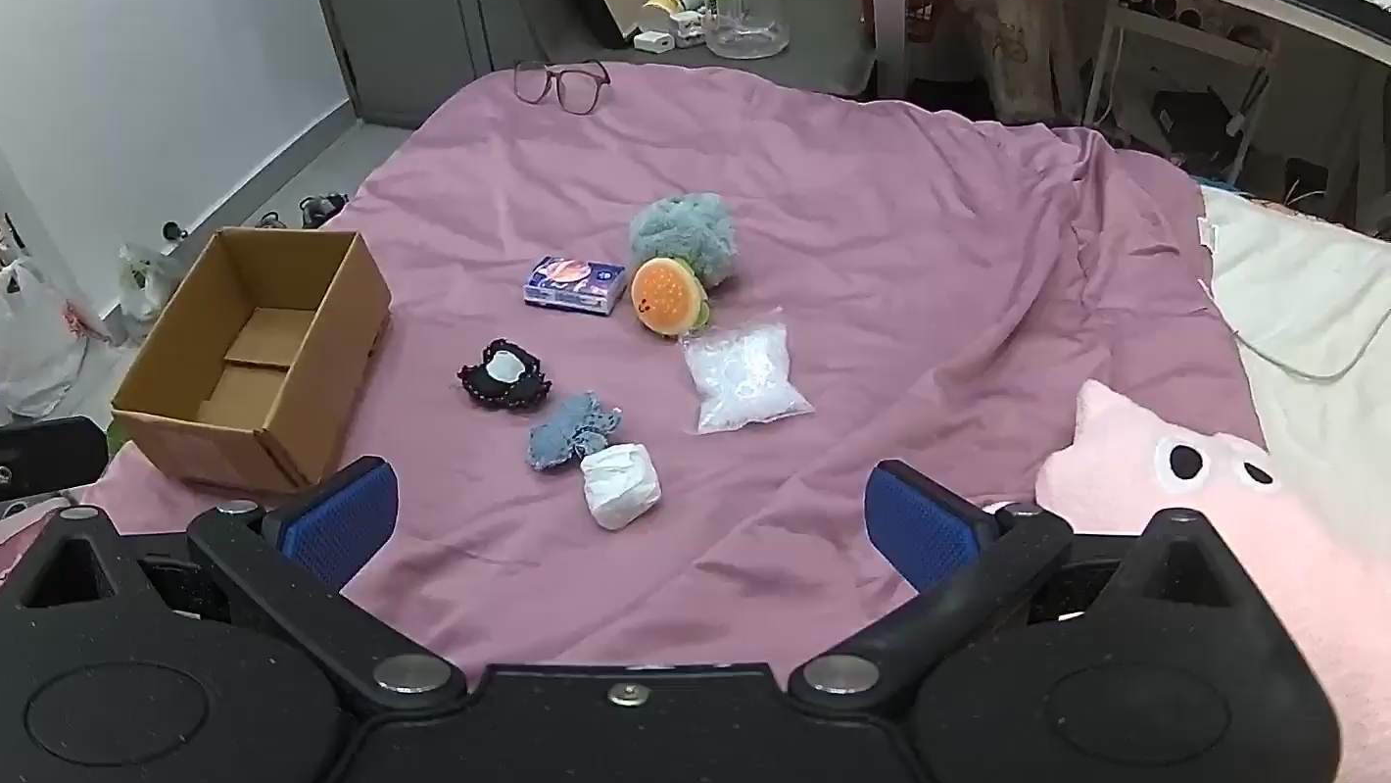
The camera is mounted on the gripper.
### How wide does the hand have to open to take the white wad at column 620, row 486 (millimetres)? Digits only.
45

